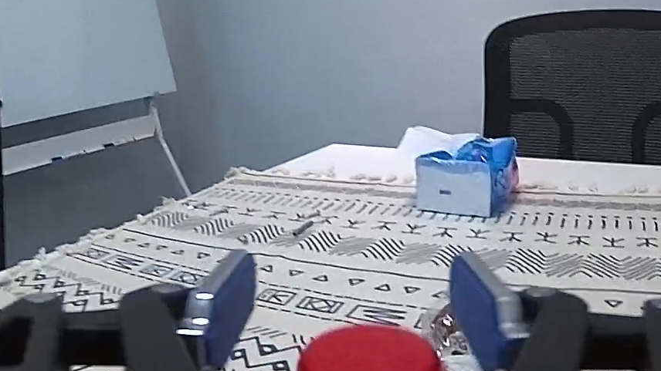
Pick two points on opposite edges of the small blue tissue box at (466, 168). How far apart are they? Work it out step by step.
True span ≈ 9.2 cm
Endpoints: (466, 143), (466, 214)
Span in the image = 214 − 143 = 71 px
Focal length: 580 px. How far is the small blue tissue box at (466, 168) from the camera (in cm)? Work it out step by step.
Depth = focal length × true span / span in the image = 580 × 9.2 / 71 = 75.2 cm
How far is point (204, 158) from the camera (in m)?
2.509
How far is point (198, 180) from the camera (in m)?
2.534
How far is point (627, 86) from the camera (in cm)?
98.3
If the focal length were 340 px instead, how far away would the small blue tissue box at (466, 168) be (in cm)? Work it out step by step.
Depth = focal length × true span / span in the image = 340 × 9.2 / 71 = 44.1 cm
